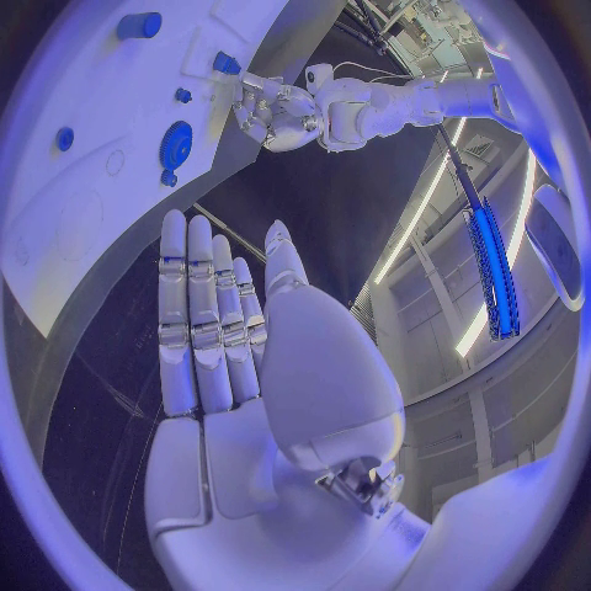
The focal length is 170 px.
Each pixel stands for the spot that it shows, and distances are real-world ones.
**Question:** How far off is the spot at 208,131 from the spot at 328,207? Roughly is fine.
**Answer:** 97 centimetres

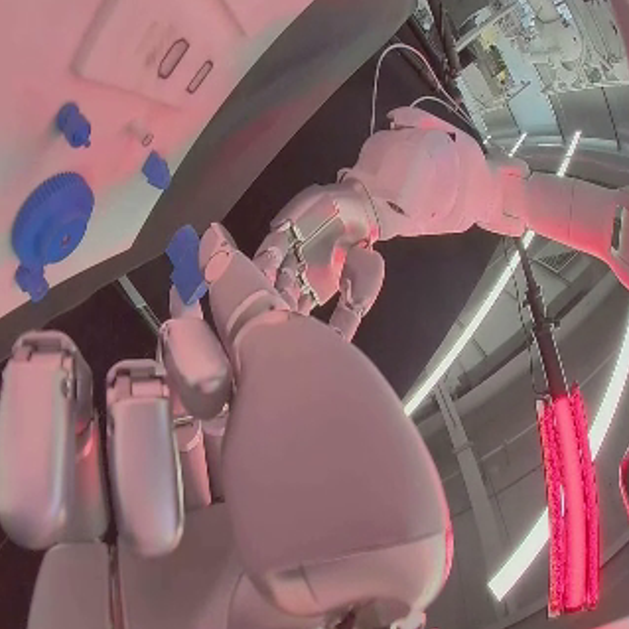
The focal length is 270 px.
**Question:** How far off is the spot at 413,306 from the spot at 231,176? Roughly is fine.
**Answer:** 104 centimetres

